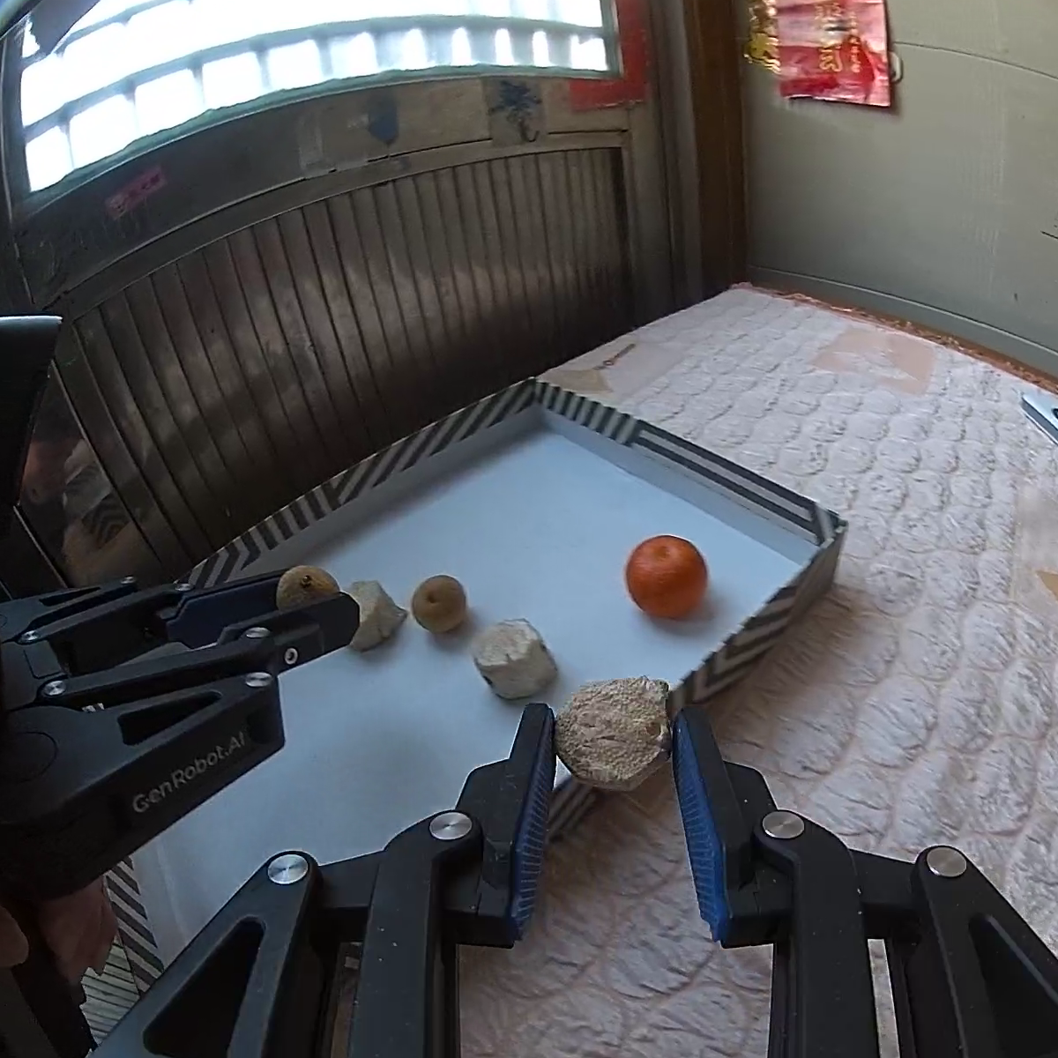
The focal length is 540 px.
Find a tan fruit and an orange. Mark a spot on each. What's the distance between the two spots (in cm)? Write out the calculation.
Tan fruit: at (302, 584), depth: about 16.9 cm
Orange: at (666, 573), depth: about 21.3 cm
Difference across the image: about 13.0 cm
Depth difference = 21.3 - 16.9 = 4.4 cm
Straight-line distance = sqrt(difference across the image^2 + depth difference^2) = sqrt(13.0^2 + 4.4^2) = 13.7 cm
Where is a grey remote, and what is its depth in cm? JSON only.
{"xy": [1042, 410], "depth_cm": 32.5}
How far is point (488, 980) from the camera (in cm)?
13.5
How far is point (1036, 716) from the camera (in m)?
0.172
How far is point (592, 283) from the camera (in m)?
0.584
